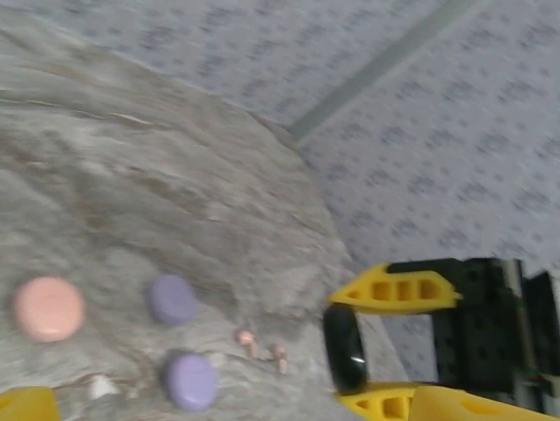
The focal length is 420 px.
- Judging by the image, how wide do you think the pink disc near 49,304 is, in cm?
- 4.8 centimeters
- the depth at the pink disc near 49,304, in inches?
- The pink disc near 49,304 sits about 11.7 inches away.
